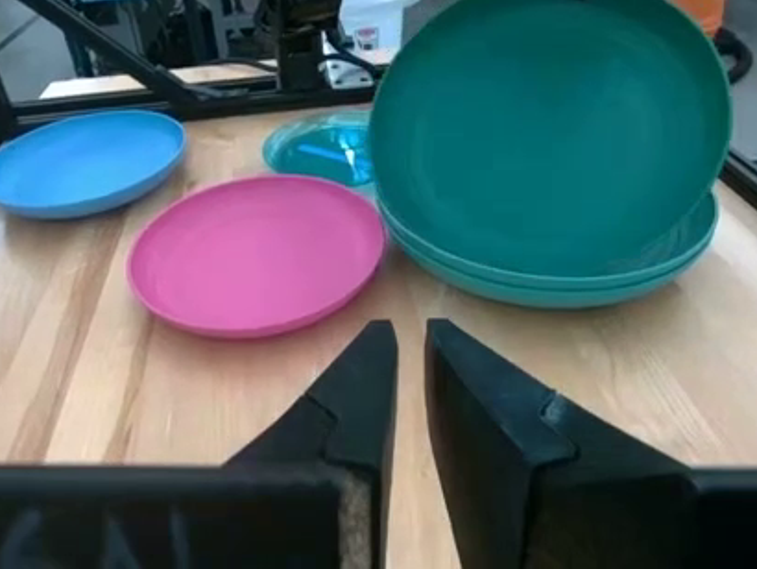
<question>left or right of the gripper, the pink plate at (x=257, y=255)?</question>
<answer>left</answer>
<question>How far must you still advance to be level with the teal plate at (x=552, y=113) (mm)? Roughly is fine.</question>
<answer>approximately 366 millimetres</answer>
<question>Give me the range from the camera to the pink plate at (x=257, y=255). Answer in mm. Roughly is fine.</question>
<answer>approximately 469 millimetres</answer>
<question>For alignment with the teal plate at (x=552, y=113), is a rightward move of the end effector required? Yes or no?</question>
<answer>yes</answer>
